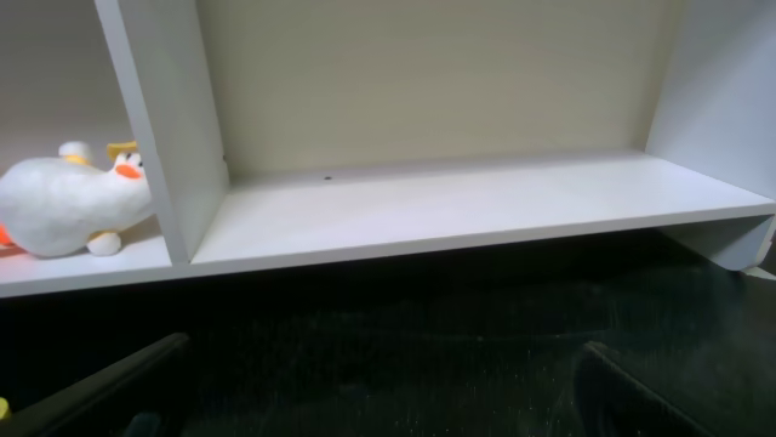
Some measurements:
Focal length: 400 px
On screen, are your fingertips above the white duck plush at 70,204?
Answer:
No.
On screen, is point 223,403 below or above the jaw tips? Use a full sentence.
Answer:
Point 223,403 appears below the jaw tips in the image.
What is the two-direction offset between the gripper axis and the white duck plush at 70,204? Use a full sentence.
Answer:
To line the gripper up with the white duck plush at 70,204 in its own frame, it should move 23.1 cm to the left and 5.0 cm down.
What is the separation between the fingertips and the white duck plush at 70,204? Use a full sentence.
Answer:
The separation between the fingertips and the white duck plush at 70,204 measures 29.7 cm.
